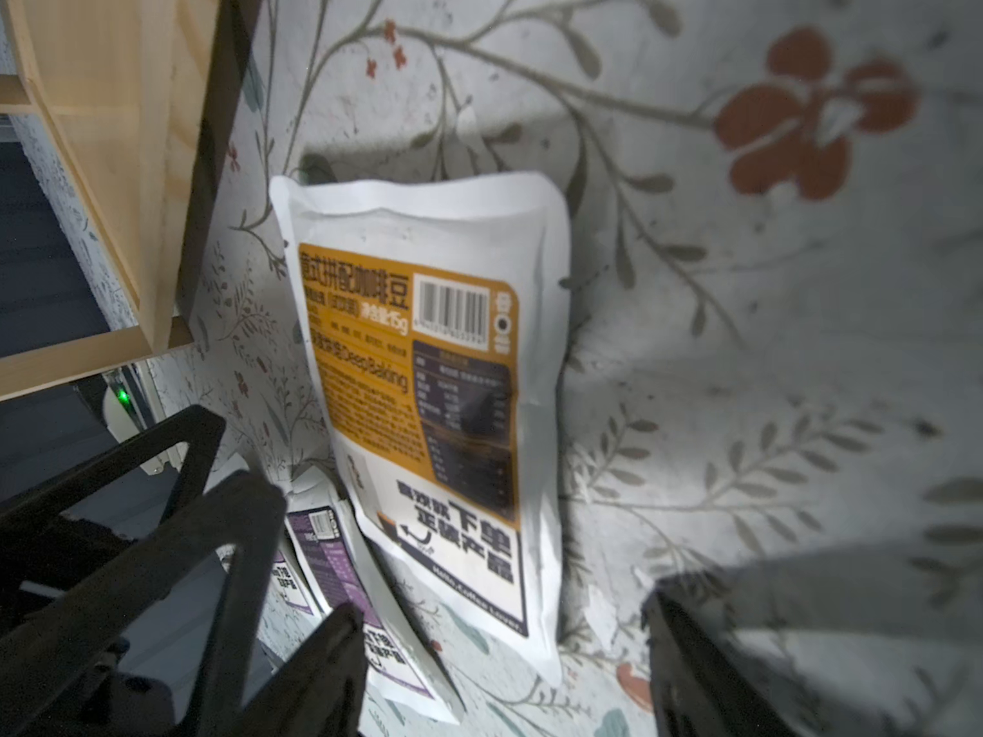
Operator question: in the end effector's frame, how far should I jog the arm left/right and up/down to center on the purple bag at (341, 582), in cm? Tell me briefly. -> You'd move 8 cm left and 8 cm down.
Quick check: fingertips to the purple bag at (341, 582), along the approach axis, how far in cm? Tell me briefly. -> 8 cm or so.
